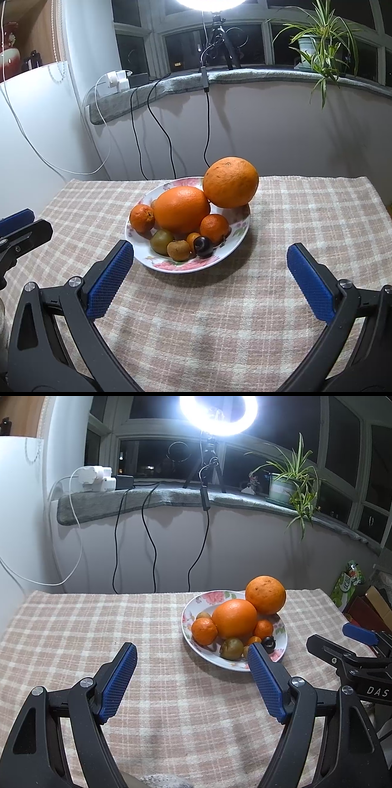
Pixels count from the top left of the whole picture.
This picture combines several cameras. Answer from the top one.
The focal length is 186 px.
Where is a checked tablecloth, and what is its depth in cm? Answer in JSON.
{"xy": [313, 217], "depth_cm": 25.2}
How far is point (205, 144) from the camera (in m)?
0.520
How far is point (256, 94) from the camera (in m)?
0.404
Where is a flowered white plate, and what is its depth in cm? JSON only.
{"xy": [237, 238], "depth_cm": 21.1}
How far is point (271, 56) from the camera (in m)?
0.867
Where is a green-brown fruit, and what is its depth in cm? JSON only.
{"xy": [163, 241], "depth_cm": 21.7}
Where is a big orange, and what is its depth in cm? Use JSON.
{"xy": [230, 183], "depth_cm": 21.4}
